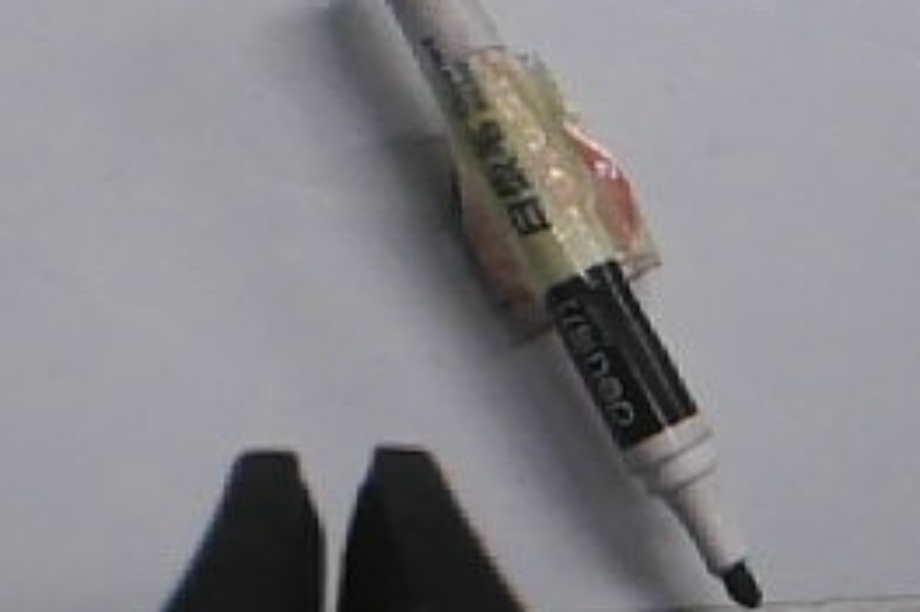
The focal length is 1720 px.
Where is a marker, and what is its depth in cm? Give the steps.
Position in the image: (519, 155)
Endpoints: (515, 259), (599, 216)
Apparent size = √((599 - 515)² + (259 - 216)²) = 94 px
Actual size ≈ 1.5 cm
Depth = focal length × actual size / apparent size = 1720 × 1.5 / 94 = 27.4 cm
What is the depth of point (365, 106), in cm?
31.3
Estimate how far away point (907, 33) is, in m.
0.321
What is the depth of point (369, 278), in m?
0.301
